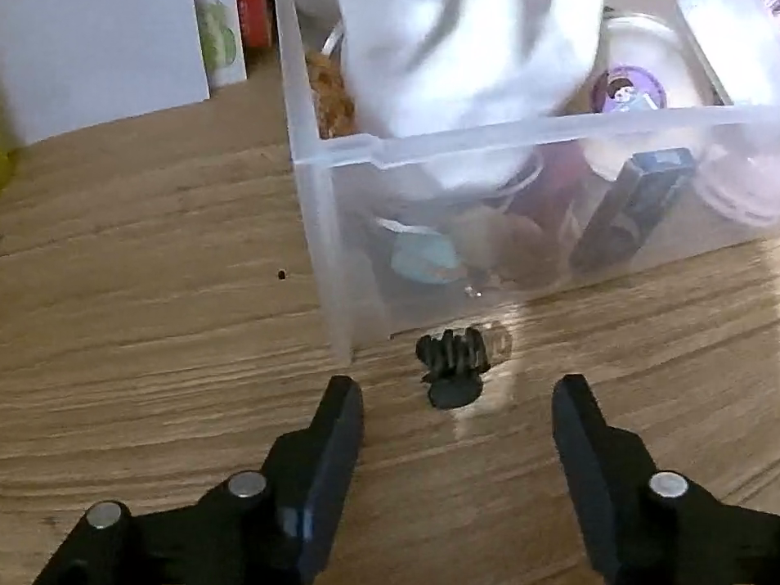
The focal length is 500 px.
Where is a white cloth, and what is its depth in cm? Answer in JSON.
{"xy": [470, 25], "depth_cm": 11.7}
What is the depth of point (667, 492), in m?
0.07
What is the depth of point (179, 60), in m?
0.20
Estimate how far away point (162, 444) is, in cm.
11.8
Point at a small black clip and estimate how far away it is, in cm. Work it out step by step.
Location: (452, 358)
Opposite edges: (422, 377), (488, 358)
Span in pixels = √((488 − 422)² + (377 − 358)²) = 69 px
Physical span ≈ 1.8 cm
Distance = focal length × physical span ÷ span in pixels = 500 × 1.8 ÷ 69 = 13.0 cm
